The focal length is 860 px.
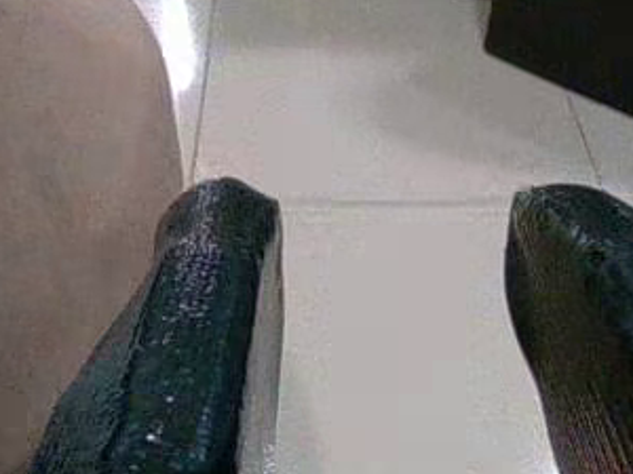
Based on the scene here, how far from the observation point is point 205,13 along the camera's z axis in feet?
4.42

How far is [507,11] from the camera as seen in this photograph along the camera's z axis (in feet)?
3.98

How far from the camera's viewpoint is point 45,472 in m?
0.06

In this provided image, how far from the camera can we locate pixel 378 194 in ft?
3.56

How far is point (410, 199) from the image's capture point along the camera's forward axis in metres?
1.08

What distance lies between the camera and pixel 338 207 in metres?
1.07

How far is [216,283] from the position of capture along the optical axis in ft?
0.23

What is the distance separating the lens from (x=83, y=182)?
58.7 centimetres

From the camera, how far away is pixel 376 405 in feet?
2.95
